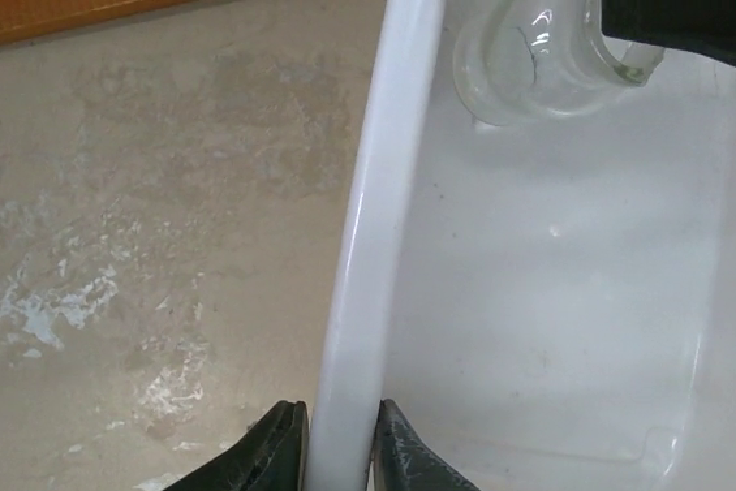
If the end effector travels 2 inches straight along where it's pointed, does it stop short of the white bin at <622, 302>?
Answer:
Yep.
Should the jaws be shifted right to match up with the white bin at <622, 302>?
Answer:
Yep.
